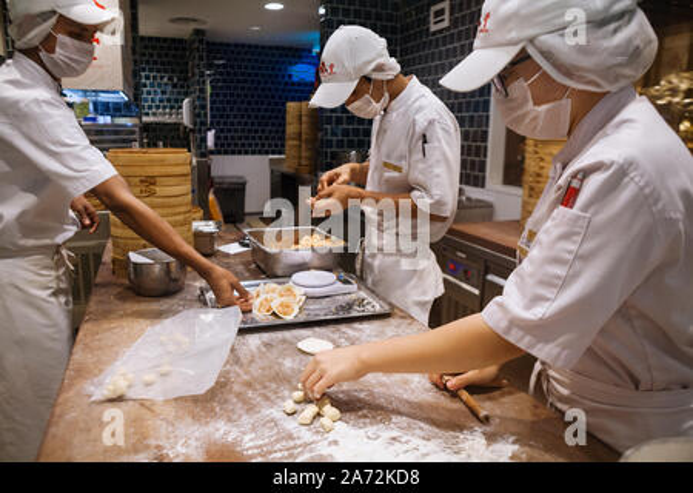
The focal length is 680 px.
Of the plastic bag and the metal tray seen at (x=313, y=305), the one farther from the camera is the metal tray.
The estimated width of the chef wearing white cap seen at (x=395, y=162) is 0.47 meters.
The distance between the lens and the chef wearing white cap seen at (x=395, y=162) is 2.31 meters.
